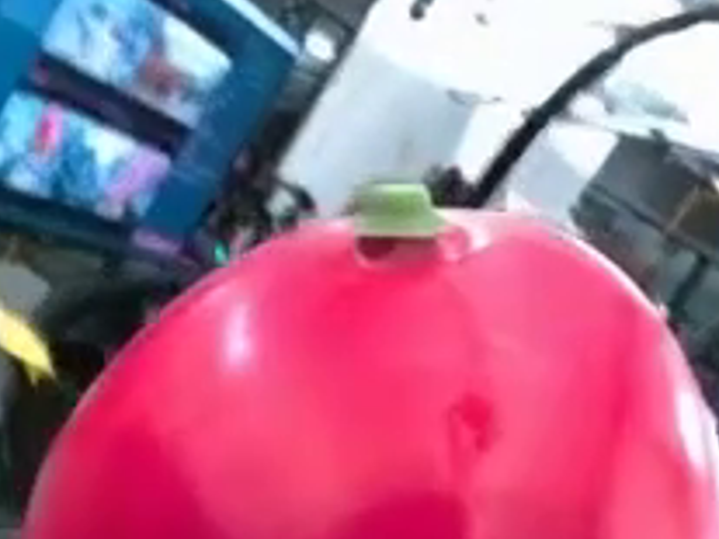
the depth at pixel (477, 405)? 7.5 centimeters
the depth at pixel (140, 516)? 7.4 centimeters
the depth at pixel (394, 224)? 8.6 centimeters
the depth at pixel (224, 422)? 7.5 centimeters
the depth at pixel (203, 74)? 153.3 centimeters
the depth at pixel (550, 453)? 7.4 centimeters
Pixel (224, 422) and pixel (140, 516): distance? 0.9 centimeters
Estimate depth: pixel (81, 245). 150.6 centimeters
